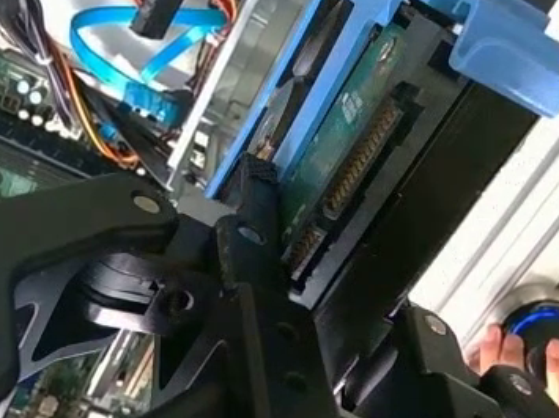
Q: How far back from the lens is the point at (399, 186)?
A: about 11.3 centimetres
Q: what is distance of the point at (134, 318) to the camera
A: about 10.4 centimetres
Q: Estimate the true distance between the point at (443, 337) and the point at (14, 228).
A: about 8.1 centimetres
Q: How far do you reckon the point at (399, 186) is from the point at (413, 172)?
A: about 0.4 centimetres
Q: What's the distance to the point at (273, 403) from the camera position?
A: about 7.5 centimetres
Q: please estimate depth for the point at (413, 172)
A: about 11.2 centimetres
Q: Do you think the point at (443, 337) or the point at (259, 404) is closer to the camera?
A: the point at (259, 404)
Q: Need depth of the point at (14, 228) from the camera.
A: about 8.7 centimetres
